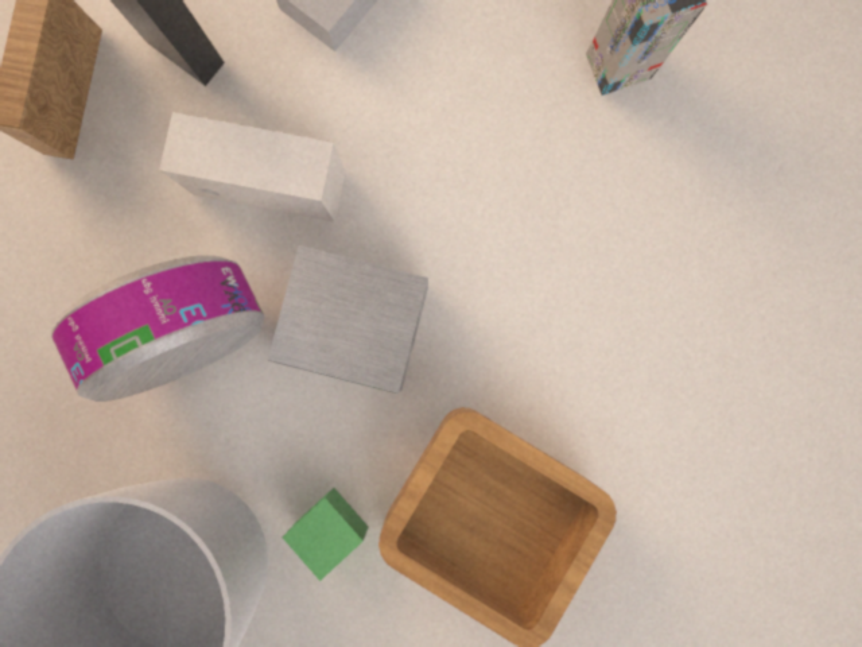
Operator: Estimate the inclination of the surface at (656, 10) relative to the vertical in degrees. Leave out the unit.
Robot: 90
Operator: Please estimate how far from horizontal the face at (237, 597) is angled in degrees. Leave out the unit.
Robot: 88
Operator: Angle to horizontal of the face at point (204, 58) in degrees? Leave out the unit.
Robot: 90
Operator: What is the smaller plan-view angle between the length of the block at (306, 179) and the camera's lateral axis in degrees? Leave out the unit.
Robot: 11
